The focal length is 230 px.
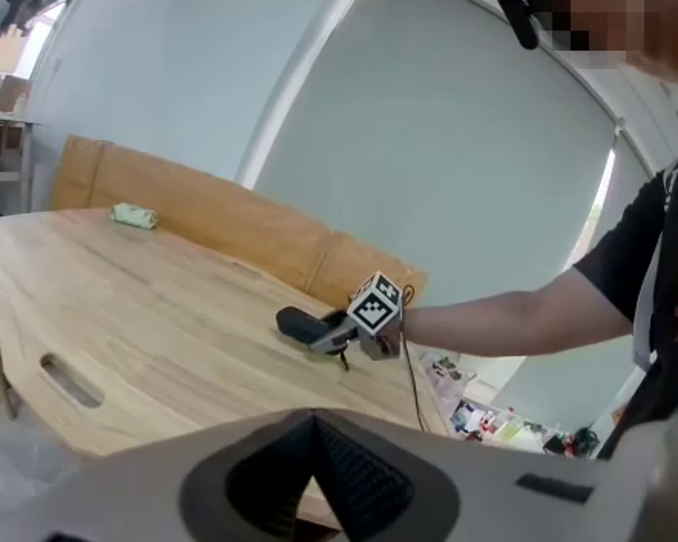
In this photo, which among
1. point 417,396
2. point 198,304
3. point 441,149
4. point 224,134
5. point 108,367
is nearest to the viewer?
point 108,367

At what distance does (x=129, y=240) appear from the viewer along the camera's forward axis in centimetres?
56.5

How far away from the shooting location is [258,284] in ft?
2.43

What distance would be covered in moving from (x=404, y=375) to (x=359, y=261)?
436 millimetres

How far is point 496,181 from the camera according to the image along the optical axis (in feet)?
3.42

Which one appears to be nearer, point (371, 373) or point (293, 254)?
point (371, 373)

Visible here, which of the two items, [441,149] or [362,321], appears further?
[441,149]

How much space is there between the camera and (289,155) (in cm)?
96.4

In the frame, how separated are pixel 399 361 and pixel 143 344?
680 mm

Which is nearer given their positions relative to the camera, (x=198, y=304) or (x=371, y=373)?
(x=198, y=304)

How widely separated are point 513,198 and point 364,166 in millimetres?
782

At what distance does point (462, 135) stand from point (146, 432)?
1420mm

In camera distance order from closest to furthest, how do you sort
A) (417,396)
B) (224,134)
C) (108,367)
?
(108,367), (417,396), (224,134)

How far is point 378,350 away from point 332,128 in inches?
37.06

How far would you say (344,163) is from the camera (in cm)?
98.8

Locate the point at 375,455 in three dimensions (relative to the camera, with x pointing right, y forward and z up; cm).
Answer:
(1.3, 6.1, -5.8)

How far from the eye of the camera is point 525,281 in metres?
1.15

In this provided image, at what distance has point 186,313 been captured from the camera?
16.40 inches

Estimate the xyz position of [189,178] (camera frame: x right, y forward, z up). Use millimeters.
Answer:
(-594, 807, 391)

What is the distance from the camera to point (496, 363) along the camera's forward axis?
127.9cm

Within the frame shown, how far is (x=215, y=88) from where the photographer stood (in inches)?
30.71

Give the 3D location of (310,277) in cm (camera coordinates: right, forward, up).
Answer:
(-10.8, 88.3, -2.3)

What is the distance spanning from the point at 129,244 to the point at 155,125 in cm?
69.7
